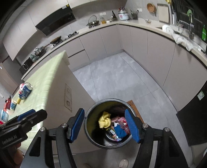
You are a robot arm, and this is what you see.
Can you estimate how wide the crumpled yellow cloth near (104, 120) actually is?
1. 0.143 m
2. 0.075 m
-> 2
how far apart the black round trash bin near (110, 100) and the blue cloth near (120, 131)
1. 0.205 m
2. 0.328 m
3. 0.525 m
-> 1
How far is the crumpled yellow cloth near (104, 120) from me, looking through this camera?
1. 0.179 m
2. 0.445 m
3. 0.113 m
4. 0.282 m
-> 2
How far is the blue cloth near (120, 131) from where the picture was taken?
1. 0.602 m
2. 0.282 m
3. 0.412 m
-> 3
